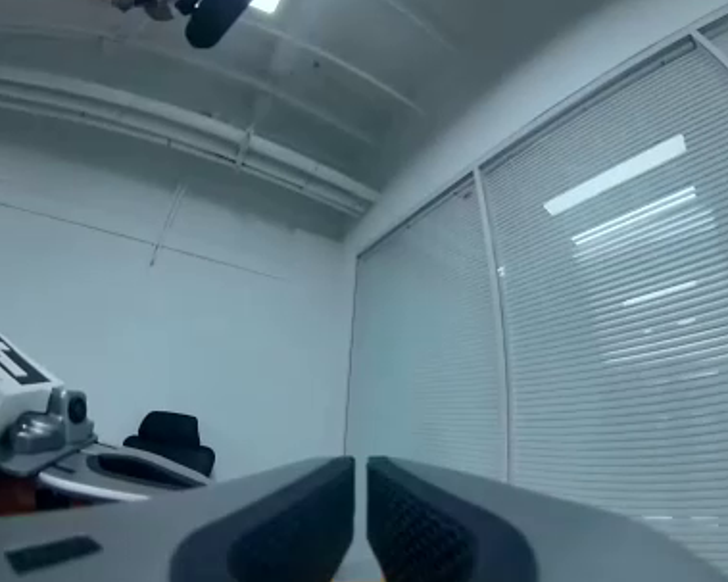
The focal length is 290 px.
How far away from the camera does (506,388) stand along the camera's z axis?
2.926 feet

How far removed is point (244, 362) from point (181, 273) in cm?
68.4

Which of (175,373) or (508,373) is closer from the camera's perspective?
(508,373)

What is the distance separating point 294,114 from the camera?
7.026 feet

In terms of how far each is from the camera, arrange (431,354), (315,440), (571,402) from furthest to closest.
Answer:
(315,440), (431,354), (571,402)

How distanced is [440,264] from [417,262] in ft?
0.539

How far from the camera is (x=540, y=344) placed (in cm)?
84.5

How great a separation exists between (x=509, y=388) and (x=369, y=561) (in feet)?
3.875

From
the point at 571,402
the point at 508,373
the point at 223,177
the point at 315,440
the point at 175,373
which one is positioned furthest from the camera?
the point at 223,177

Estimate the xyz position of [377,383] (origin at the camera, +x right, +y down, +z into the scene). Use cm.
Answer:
(7.5, 49.6, 151.0)

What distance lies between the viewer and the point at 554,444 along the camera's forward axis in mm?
707

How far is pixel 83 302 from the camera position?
1272 mm

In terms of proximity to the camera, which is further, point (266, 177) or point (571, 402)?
point (266, 177)

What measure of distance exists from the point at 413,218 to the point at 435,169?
0.287 metres

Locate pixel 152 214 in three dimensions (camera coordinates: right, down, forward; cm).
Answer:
(-138.4, -53.0, 163.5)

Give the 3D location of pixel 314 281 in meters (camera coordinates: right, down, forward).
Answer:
(-0.357, -0.071, 2.054)

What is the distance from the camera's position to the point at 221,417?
1466 millimetres

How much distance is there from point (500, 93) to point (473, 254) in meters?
0.838

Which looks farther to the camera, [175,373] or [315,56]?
[315,56]

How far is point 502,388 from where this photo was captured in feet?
2.960

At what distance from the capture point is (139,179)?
64.82 inches

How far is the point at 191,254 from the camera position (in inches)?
66.65

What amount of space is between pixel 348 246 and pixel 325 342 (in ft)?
2.443
